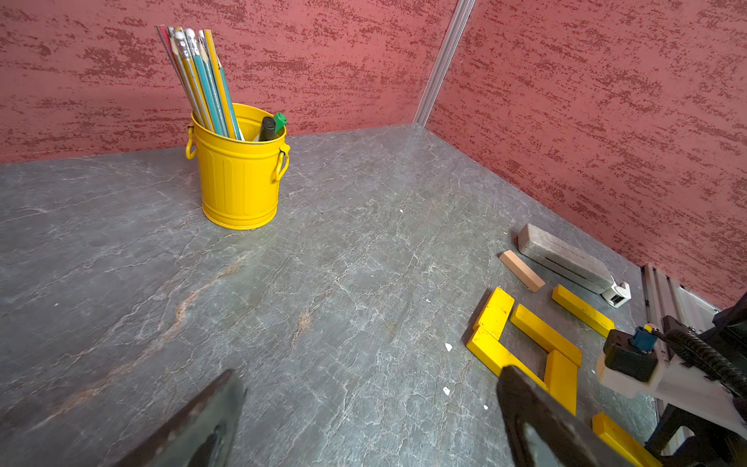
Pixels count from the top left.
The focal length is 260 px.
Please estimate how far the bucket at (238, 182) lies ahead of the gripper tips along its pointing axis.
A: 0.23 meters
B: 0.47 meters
A: 0.23 meters
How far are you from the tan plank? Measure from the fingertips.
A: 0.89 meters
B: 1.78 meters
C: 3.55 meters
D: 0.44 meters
D: 0.44 meters
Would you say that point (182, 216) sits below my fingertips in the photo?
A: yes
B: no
B: no
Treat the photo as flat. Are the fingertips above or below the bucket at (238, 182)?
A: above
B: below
B: below
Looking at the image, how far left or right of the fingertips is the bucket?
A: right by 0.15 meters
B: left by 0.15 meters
B: left by 0.15 meters
